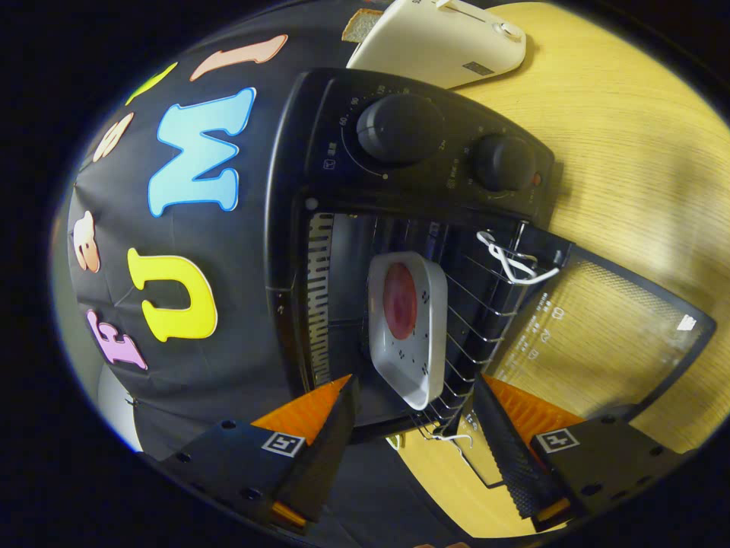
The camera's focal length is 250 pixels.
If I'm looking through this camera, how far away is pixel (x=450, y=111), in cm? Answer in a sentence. From where the picture was taken, pixel (x=450, y=111) is about 9.1 centimeters away.
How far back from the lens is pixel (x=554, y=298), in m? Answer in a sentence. From the viewpoint of this photo, pixel (x=554, y=298) is 0.143 meters away.
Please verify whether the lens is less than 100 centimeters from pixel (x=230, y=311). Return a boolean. True
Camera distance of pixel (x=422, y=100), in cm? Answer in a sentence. The camera is separated from pixel (x=422, y=100) by 8.0 centimeters.
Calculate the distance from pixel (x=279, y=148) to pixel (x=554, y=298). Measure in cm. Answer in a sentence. The direct distance between pixel (x=279, y=148) and pixel (x=554, y=298) works out to 20.6 centimeters.
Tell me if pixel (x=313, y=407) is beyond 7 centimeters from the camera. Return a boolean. True
